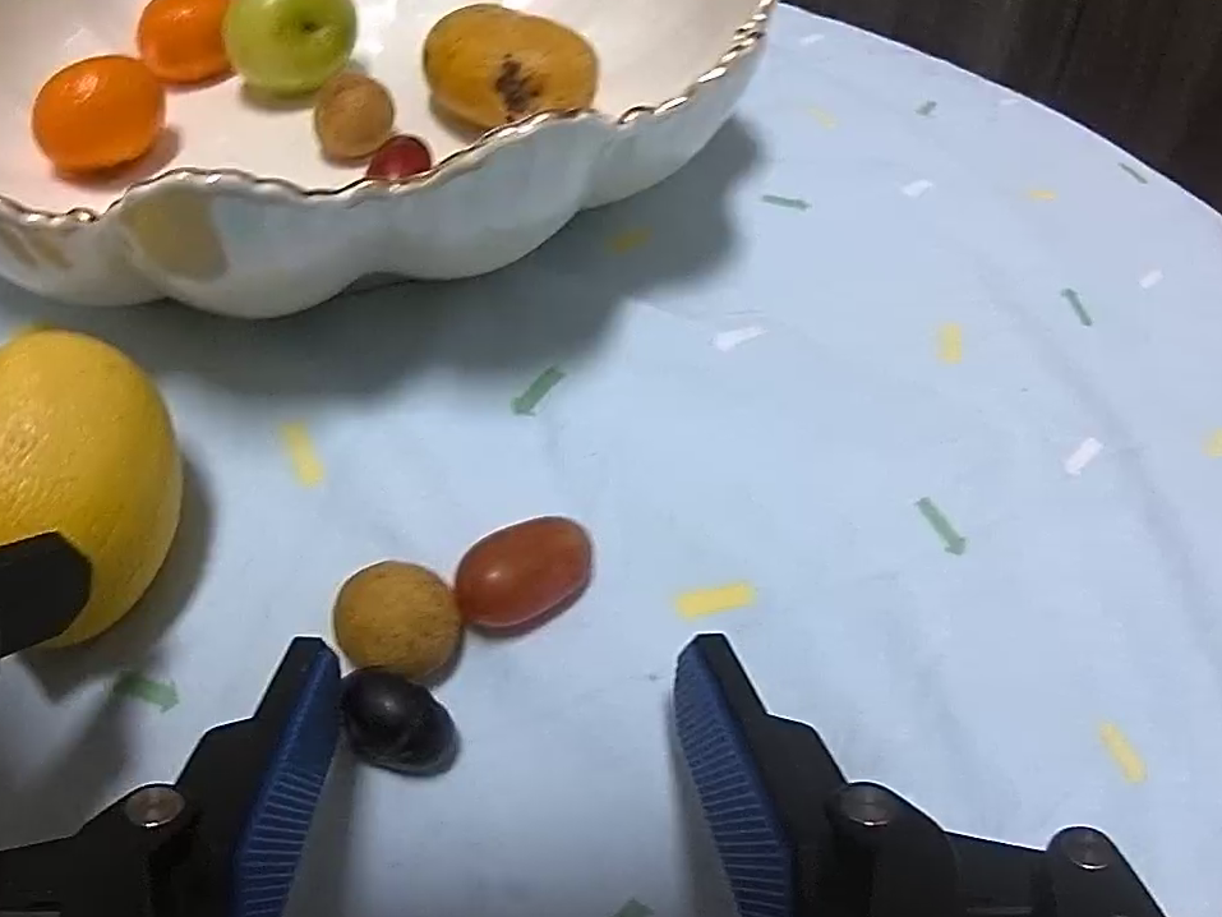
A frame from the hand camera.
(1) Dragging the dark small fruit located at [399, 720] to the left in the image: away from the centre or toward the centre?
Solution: away from the centre
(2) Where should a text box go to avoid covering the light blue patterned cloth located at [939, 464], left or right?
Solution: left
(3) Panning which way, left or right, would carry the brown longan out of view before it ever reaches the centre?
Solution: right
